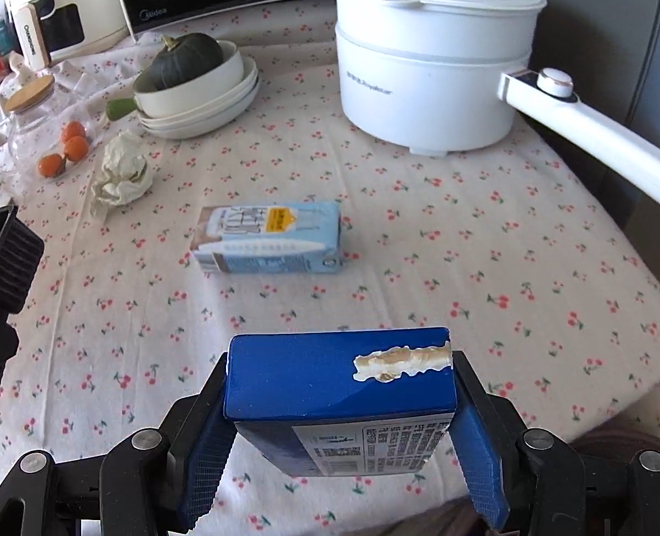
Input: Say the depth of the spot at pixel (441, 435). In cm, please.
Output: 10.4 centimetres.
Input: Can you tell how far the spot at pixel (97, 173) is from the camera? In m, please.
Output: 0.446 metres.
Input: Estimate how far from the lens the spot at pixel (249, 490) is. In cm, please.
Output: 21.4 centimetres.
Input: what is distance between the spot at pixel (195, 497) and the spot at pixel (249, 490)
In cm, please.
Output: 16.9 centimetres.
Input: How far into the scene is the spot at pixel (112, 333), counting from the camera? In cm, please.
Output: 30.3 centimetres.
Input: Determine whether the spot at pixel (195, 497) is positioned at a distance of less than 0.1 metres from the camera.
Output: Yes.
